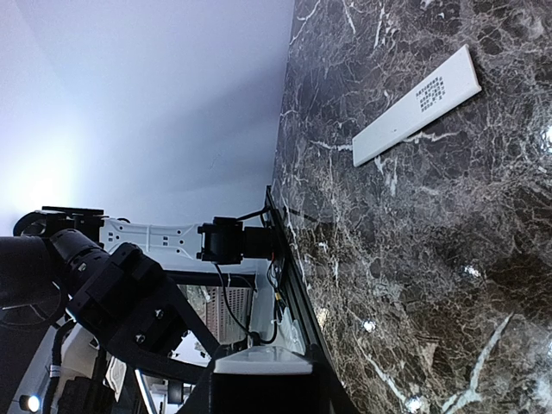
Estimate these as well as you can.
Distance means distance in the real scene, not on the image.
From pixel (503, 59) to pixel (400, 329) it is 6.7 inches.
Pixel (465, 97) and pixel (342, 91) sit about 7.4 inches from each other.
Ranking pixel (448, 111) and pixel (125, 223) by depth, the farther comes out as pixel (125, 223).
